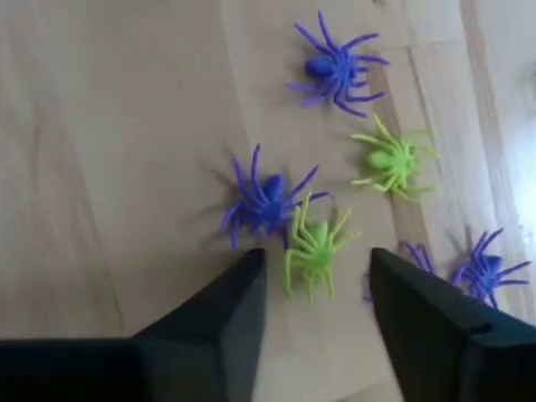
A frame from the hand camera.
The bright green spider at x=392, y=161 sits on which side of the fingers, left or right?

Right

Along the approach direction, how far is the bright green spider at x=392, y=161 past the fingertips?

0.024 metres

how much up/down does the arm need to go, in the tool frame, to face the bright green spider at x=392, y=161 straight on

Up: 0.025 metres

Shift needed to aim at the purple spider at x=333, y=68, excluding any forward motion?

Right: 0.003 metres and up: 0.055 metres

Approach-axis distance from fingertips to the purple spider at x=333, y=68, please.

0.027 metres

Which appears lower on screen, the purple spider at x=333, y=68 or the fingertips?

The fingertips

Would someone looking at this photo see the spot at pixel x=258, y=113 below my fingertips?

No

